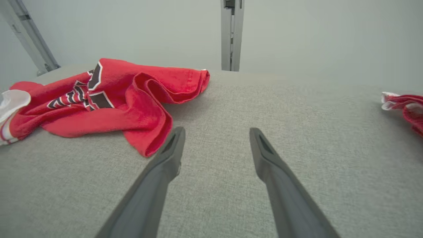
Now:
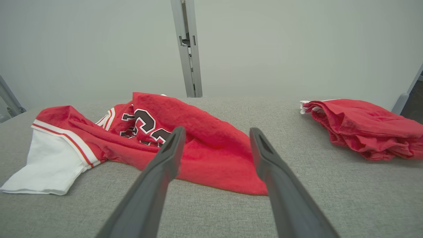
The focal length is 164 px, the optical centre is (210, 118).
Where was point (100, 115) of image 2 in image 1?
hidden
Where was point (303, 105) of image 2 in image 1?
[387, 98]
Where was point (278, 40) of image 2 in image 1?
[346, 11]
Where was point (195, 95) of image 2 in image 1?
[230, 69]
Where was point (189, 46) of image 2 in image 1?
[233, 9]
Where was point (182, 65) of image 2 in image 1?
[222, 33]
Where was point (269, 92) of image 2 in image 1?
[319, 76]
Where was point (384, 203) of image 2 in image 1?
out of view
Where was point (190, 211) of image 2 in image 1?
[241, 223]
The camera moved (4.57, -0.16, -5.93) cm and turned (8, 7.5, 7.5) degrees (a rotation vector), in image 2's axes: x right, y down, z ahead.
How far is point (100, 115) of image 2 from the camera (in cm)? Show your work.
Match in image 1: hidden, so can't triangulate
Depth by eye ≈ 39.4 cm
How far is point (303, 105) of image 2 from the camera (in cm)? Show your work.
Match in image 1: (387, 98)
Lens distortion: too large to triangulate
Depth by eye ≈ 33.5 cm
